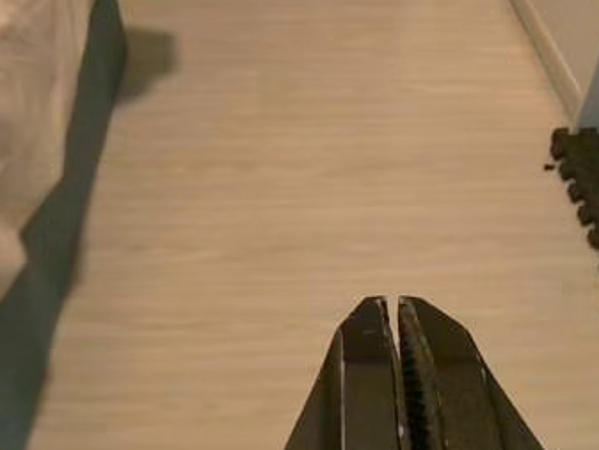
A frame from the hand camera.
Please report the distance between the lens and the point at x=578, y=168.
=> The depth is 119.5 centimeters.
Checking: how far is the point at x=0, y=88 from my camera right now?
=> 83.6 centimeters, roughly.
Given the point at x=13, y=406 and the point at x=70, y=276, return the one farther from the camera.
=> It's the point at x=70, y=276.
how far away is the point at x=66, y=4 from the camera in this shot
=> Maybe 105.6 centimeters.
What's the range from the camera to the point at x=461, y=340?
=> Depth: 9.1 centimeters.
